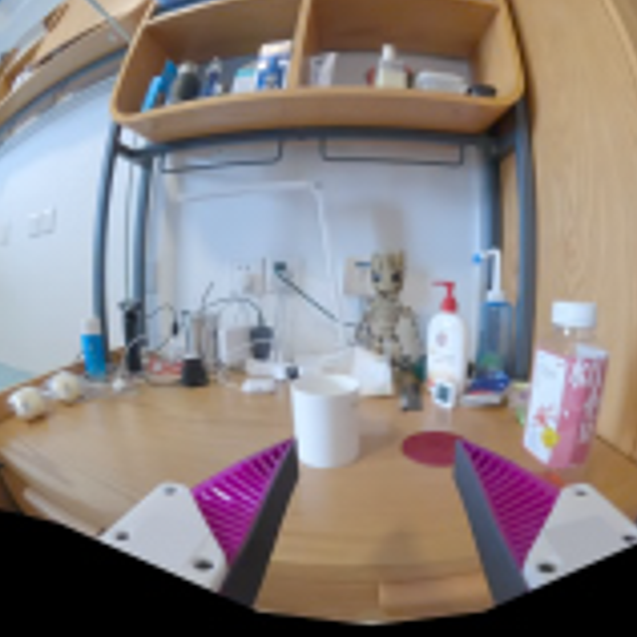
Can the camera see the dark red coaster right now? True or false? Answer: True
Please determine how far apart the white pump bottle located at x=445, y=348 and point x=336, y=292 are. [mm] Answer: About 301mm.
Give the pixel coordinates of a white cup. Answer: x=332, y=417
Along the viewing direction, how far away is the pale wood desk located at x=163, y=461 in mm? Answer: Approximately 352mm.
